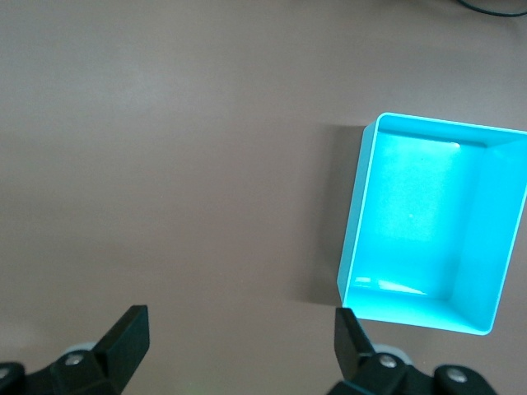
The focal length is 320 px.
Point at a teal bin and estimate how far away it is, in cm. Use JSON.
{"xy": [438, 201], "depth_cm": 57.8}
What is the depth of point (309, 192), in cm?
58.3
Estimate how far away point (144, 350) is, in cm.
14.3
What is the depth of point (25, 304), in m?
0.628
